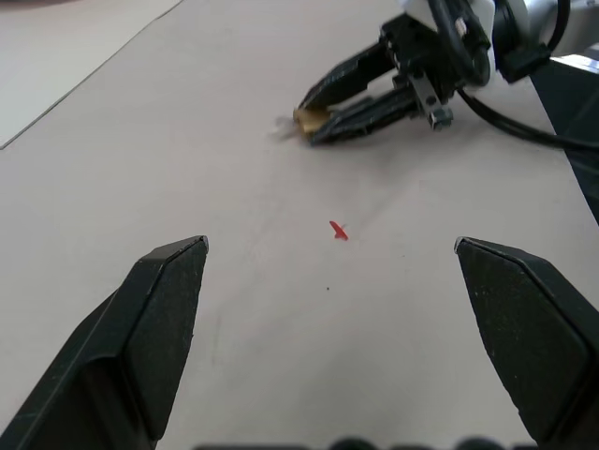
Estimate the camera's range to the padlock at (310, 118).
27.6 centimeters

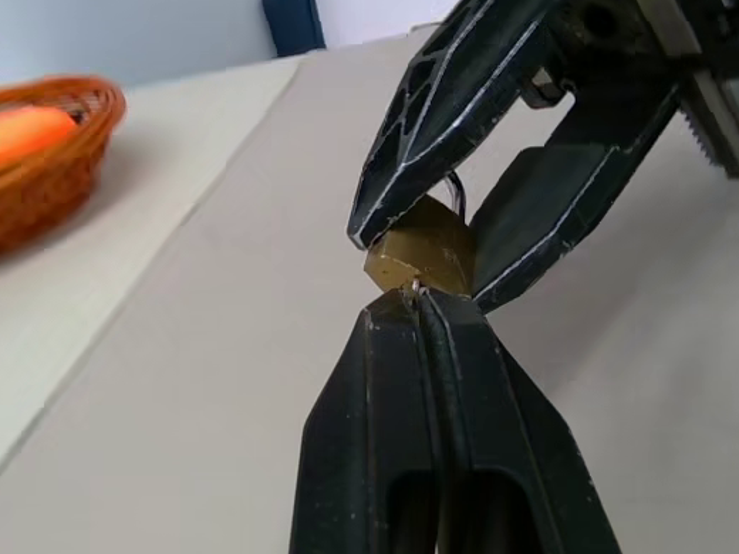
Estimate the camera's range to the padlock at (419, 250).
11.4 centimeters

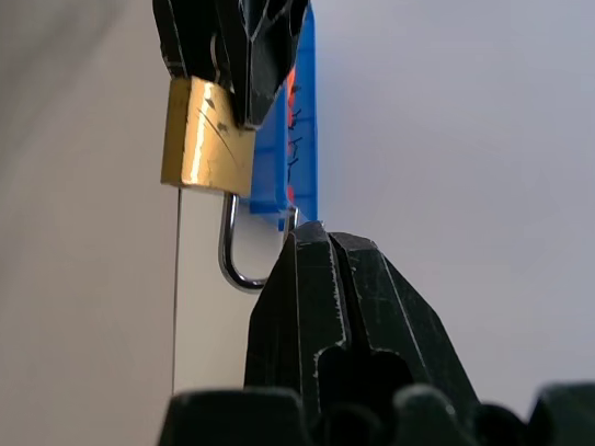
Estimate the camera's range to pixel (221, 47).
10.1 centimeters

